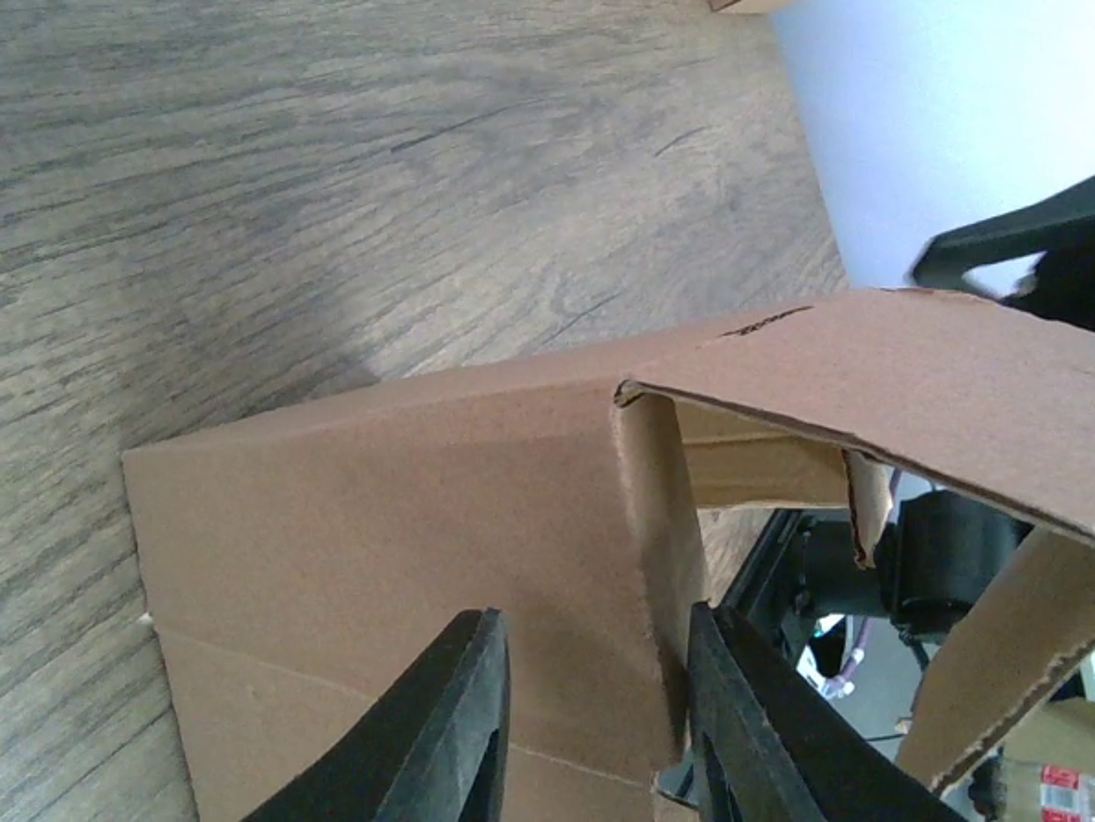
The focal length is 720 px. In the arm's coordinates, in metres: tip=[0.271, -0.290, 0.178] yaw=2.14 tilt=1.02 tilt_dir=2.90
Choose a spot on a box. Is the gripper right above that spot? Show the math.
Box: pixel (316, 536)
Going straight down, the gripper lands at: (595, 649)
Error right in the image ≈ -0.006 m
Error up in the image ≈ 0.015 m
Image right, in the arm's axes = (cos(yaw), sin(yaw)) = (cos(2.14), sin(2.14)) = (-0.539, 0.842)
Image up, in the arm's axes = (-sin(yaw), cos(yaw)) = (-0.842, -0.539)
Move = error right · image right + error up · image up = -0.006 · (-0.539, 0.842) + 0.015 · (-0.842, -0.539) = (-0.009, -0.013) m
New position = tip + move = (0.271, -0.290) + (-0.009, -0.013) = (0.262, -0.303) m
Length of the move = √((-0.009)² + (-0.013)²) = 0.016 m
Lined up (within 0.02 m)? 0.016 < 0.02, so yes
